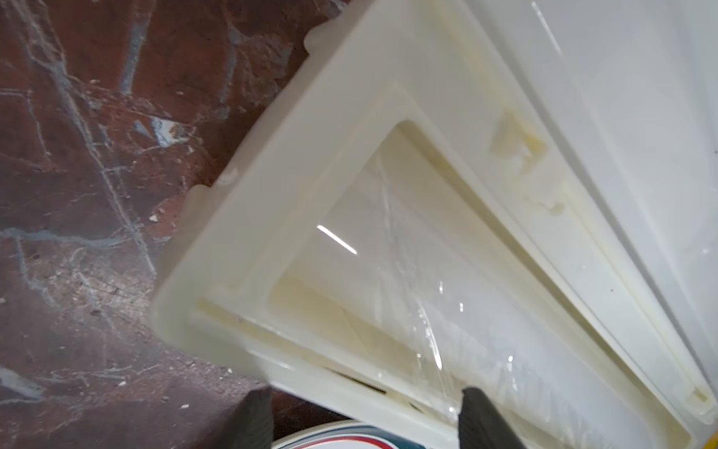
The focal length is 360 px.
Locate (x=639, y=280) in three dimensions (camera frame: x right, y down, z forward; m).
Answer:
(0.114, 0.021, 0.146)

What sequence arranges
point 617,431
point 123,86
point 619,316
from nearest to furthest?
point 123,86
point 619,316
point 617,431

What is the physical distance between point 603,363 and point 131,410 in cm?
21.9

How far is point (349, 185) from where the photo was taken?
93 millimetres

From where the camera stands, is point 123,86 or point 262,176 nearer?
point 262,176

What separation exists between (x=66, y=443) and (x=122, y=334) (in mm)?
56

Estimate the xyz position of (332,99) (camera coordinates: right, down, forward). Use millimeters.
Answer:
(-6, -25, 75)

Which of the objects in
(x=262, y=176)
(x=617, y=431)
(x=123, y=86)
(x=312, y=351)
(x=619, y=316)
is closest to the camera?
(x=262, y=176)

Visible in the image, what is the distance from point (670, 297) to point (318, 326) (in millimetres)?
164

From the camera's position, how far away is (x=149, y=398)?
172 millimetres

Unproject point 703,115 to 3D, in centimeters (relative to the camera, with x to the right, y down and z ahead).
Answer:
(11.8, -3.5, 12.0)

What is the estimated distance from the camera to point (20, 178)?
0.123 metres

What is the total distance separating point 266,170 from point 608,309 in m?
0.147

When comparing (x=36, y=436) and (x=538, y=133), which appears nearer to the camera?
(x=538, y=133)

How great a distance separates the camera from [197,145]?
13.9 cm

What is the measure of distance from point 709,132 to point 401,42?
12.5cm

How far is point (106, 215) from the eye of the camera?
0.137 m

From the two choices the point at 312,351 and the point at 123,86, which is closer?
the point at 312,351

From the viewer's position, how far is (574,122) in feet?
0.337

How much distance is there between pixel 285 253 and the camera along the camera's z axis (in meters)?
0.084

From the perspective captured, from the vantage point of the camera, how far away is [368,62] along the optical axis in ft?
0.246

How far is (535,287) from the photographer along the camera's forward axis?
13.4 cm

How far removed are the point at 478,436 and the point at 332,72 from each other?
8.0 cm
